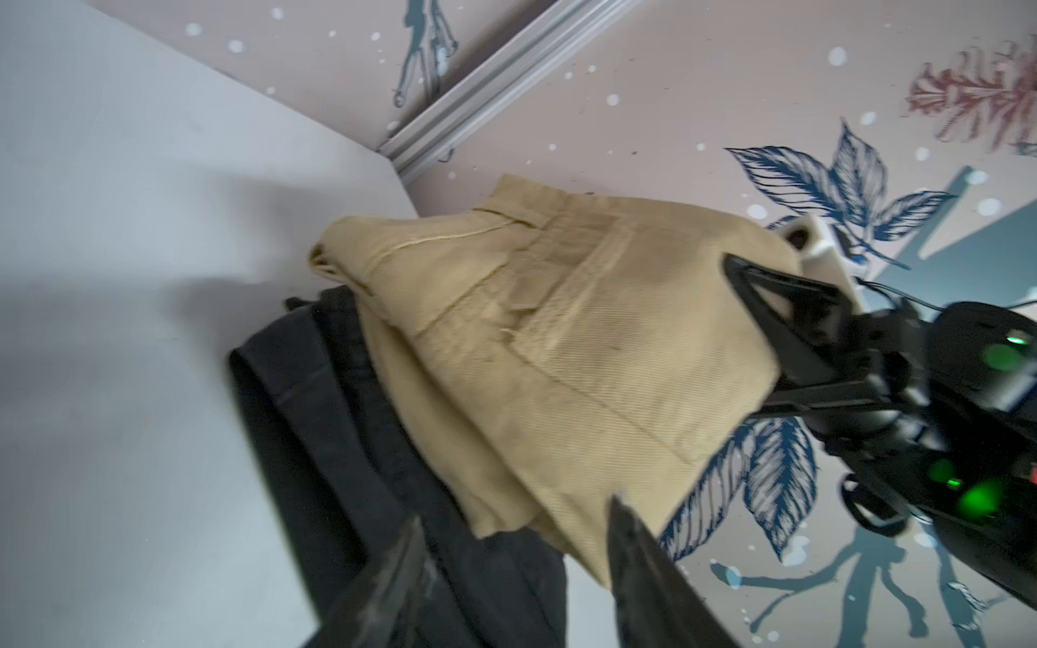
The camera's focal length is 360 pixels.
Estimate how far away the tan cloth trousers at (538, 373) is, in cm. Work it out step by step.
Real size ≈ 20.3 cm
Endpoints: (366, 339), (745, 415)
Apparent size = √((745 − 366)² + (415 − 339)²) = 387 px
Depth = focal length × real size / apparent size = 360 × 20.3 / 387 = 18.9 cm
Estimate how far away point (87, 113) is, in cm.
16.4
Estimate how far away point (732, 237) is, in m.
0.224
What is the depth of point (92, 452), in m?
0.117
